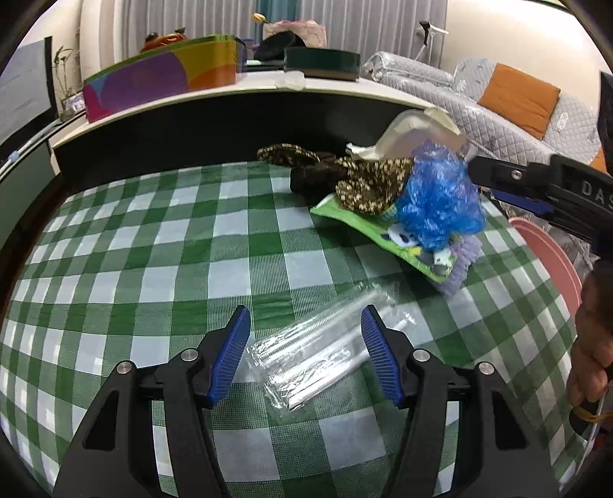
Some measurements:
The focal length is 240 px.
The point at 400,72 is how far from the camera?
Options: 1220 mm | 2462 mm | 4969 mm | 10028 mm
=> 1220 mm
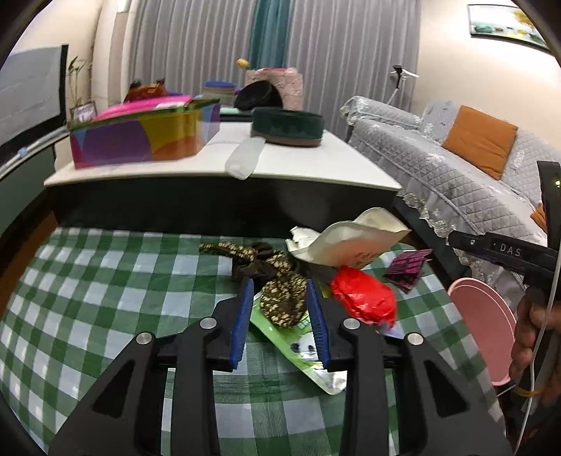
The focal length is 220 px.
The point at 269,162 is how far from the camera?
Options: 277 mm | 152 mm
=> 277 mm
